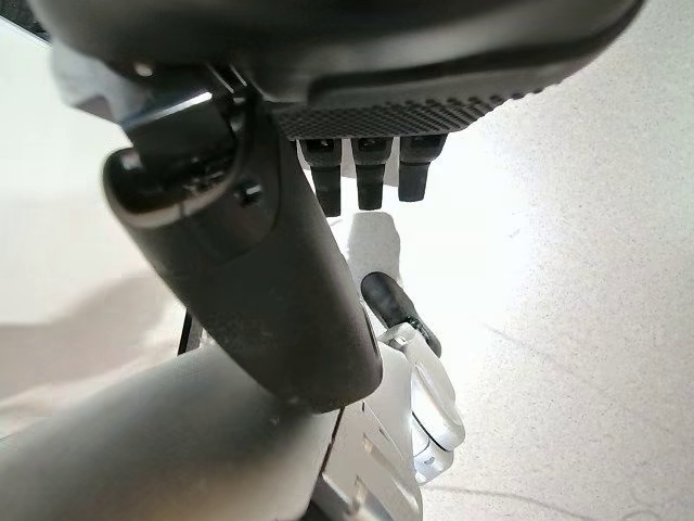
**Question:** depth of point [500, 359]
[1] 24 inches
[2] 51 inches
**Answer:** 1

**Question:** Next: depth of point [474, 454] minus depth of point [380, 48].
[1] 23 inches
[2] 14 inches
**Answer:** 1

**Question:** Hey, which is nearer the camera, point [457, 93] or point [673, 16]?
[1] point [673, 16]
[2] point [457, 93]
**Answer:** 2

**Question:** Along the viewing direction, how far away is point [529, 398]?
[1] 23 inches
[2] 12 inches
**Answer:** 1

